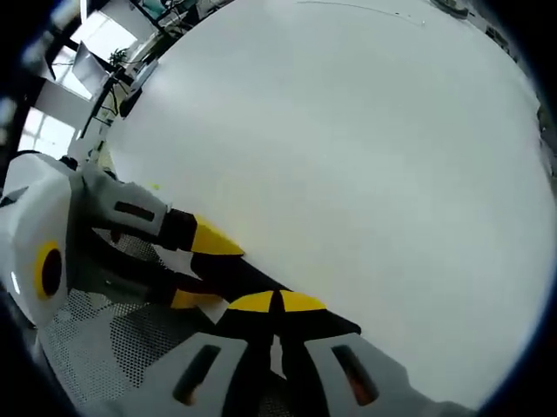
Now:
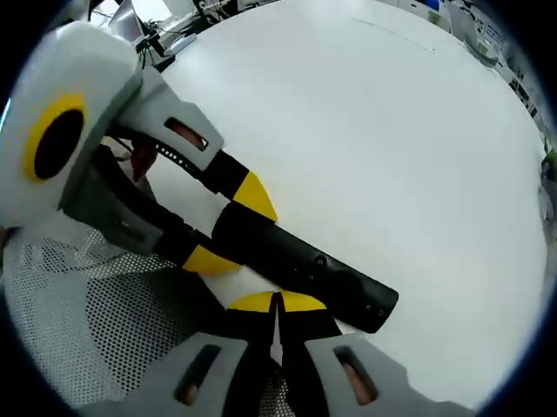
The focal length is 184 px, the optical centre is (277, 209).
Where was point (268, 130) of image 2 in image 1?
[227, 157]
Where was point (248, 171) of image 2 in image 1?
[197, 224]
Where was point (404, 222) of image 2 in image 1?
[378, 229]
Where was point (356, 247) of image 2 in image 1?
[326, 264]
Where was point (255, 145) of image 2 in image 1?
[217, 176]
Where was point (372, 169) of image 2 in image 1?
[336, 176]
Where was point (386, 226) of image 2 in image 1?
[358, 237]
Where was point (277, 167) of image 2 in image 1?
[239, 195]
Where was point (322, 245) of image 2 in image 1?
[292, 267]
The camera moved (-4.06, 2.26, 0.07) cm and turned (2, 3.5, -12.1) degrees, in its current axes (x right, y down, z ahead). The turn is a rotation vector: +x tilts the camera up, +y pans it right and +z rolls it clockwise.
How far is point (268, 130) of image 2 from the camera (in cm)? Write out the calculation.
Match in image 1: (227, 157)
Lens distortion: small
Without the rotation = (227, 157) rotated by (-2, -3.5, 12.1) degrees = (227, 152)
Disparity in x = 227 − 268 = -41 px
Pixels from centre = 227 − 277 = -50 px
Depth = (focal length × move right − pixels from centre × move ahead) ÷ disparity = (184 × (-4.06) − (-50) × 0.07) ÷ (-41) = (-747.04 − (-3.5)) ÷ (-41) = -743.54 ÷ (-41) = 18.1 cm
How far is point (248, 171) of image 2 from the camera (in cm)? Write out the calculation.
Match in image 1: (197, 224)
Lens distortion: too large to triangulate
Estimated depth ≈ 10.0 cm
